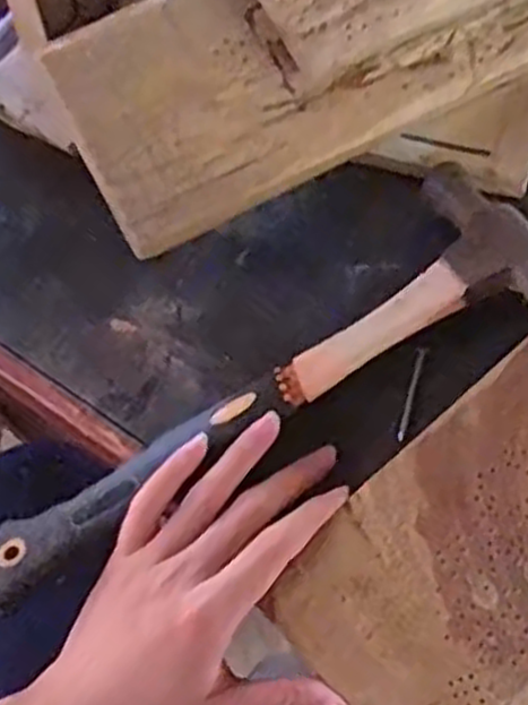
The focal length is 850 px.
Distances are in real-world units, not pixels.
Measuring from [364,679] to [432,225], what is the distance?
0.801ft

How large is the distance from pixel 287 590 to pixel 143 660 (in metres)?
0.072

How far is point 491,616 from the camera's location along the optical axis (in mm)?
377

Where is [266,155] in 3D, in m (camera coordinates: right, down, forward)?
(0.003, -0.100, 0.452)

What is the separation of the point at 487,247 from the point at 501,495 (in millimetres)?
132

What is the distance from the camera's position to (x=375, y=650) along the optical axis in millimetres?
379

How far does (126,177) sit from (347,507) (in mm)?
193

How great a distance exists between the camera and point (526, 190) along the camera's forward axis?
0.491m

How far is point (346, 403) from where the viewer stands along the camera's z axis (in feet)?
1.442

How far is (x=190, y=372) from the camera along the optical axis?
0.474 meters

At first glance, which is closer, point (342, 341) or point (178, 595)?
point (178, 595)

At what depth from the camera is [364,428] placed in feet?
1.449

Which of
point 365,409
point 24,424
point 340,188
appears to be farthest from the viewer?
point 24,424

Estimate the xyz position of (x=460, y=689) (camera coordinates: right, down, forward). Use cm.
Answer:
(8.9, 15.4, 36.6)

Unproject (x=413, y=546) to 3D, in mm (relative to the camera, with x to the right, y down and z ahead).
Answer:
(72, 94, 398)

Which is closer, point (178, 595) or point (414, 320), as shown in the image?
point (178, 595)

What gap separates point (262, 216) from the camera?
1.633ft

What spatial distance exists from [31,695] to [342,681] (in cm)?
14.6

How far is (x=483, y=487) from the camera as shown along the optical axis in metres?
0.405

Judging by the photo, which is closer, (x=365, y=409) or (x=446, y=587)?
(x=446, y=587)

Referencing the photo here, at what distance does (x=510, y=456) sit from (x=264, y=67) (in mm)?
234

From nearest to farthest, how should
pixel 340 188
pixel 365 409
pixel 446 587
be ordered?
1. pixel 446 587
2. pixel 365 409
3. pixel 340 188

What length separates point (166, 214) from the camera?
1.448 feet
